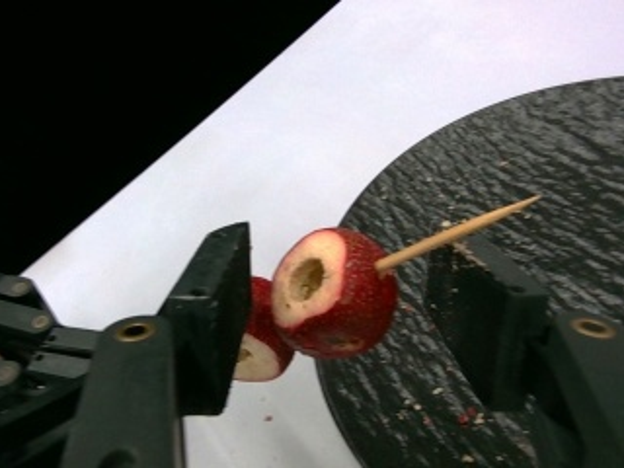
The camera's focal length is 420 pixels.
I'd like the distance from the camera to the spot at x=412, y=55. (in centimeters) The depth is 35.2cm.
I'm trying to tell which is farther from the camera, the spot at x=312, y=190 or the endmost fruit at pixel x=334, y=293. That's the spot at x=312, y=190.
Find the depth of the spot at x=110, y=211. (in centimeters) Somewhere near 44.6cm.
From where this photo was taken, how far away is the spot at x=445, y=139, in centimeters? Depth: 22.8cm.
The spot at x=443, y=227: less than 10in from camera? Yes.
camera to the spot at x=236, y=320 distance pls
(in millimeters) I'd say 86mm.
